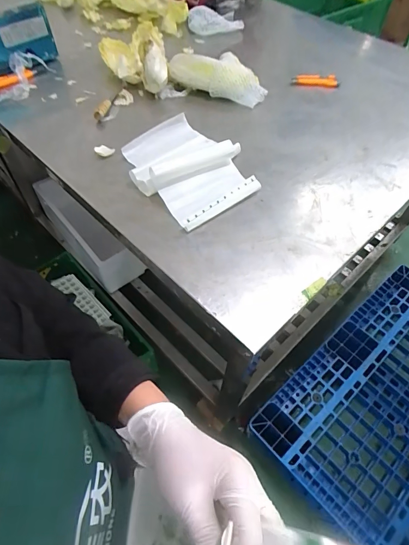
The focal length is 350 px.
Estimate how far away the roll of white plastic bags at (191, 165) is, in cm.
81.8
